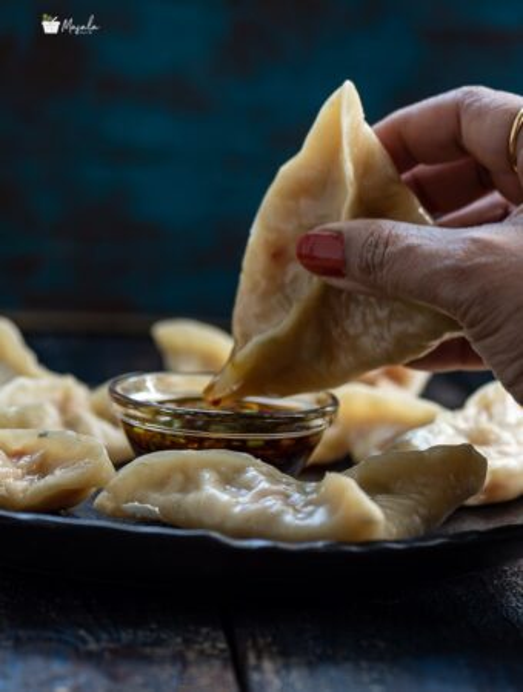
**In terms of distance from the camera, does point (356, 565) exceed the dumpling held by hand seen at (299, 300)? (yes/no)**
no

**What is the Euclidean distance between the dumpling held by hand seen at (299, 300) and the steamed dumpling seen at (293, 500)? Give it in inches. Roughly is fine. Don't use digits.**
three inches

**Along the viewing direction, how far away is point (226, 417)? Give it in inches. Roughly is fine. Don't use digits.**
twenty-one inches

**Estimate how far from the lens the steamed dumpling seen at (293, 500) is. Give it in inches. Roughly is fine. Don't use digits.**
nineteen inches

